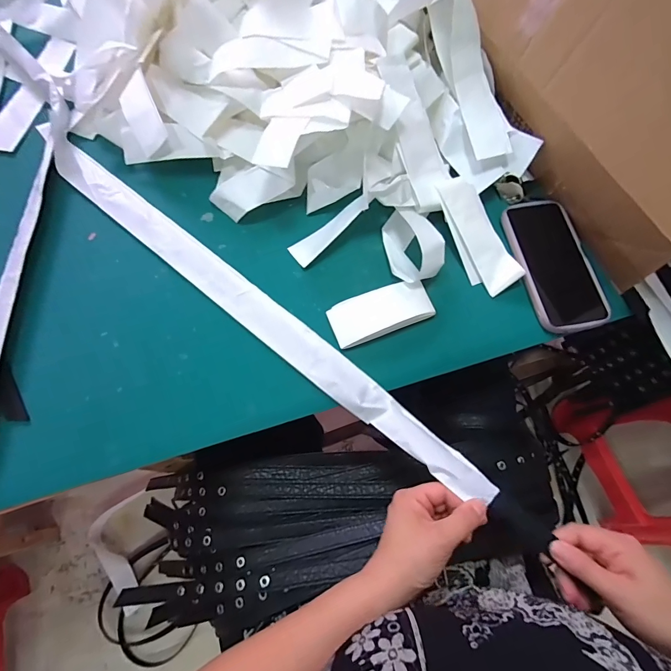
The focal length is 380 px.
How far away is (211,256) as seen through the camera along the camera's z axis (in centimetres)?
45.7

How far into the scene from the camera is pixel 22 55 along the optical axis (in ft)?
1.765

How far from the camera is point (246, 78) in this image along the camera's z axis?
458mm

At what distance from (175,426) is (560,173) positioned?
1.763 feet

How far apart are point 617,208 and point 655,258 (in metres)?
0.065

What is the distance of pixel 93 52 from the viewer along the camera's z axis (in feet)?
1.790

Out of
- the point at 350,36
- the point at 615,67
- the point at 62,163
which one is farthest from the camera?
the point at 62,163

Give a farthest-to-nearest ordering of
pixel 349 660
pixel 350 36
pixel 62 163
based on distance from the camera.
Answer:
pixel 62 163, pixel 350 36, pixel 349 660

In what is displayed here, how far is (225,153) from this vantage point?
46.6cm

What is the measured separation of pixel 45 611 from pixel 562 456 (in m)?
1.422

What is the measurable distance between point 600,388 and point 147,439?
95.5 centimetres

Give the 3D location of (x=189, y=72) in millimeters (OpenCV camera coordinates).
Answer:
(-180, -323, 467)

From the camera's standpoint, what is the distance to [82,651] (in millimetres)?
915

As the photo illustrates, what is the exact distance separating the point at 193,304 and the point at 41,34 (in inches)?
21.99

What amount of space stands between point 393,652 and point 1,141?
722mm

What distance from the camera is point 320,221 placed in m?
0.476

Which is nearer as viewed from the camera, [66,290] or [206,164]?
[66,290]

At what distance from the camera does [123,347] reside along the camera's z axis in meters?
0.413

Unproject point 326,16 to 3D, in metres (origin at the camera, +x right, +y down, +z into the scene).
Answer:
(-0.010, -0.382, 0.455)

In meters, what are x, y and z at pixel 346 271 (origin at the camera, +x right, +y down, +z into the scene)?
(0.013, -0.077, 0.455)

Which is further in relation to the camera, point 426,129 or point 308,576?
point 426,129

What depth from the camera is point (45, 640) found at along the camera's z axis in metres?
0.923

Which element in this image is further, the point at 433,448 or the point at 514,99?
the point at 514,99
